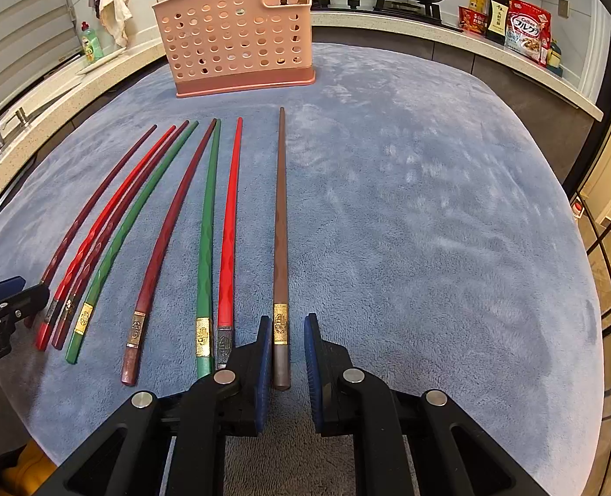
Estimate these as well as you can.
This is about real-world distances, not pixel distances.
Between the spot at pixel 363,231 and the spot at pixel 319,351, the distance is 0.08 m.
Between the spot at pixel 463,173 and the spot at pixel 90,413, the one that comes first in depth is the spot at pixel 90,413.
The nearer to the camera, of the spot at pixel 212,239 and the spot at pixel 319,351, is the spot at pixel 319,351.
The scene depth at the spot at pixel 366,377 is 0.07 m.
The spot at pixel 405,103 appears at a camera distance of 0.25 m.
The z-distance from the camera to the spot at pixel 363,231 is 0.15 m.
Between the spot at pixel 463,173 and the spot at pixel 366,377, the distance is 0.18 m.
